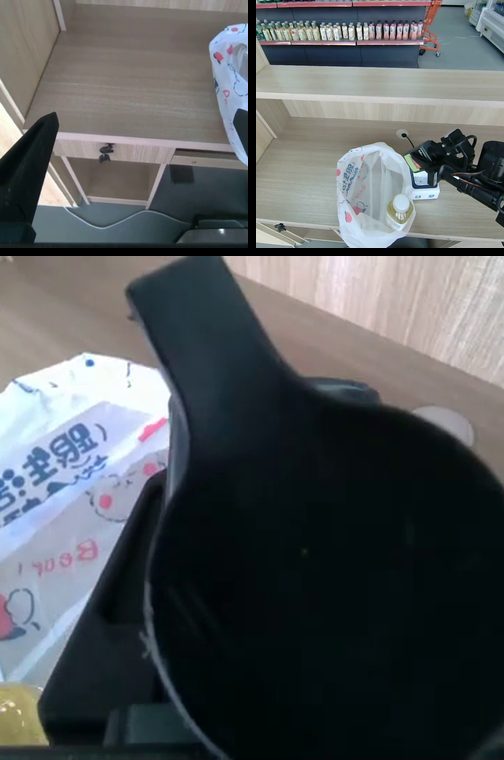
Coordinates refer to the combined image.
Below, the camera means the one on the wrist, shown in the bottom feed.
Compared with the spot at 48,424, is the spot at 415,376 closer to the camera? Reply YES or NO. NO
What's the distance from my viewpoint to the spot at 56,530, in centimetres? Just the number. 33.6
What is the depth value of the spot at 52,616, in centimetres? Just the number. 31.3
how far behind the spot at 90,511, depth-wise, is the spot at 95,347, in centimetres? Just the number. 13.1
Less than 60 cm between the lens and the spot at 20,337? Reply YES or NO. YES
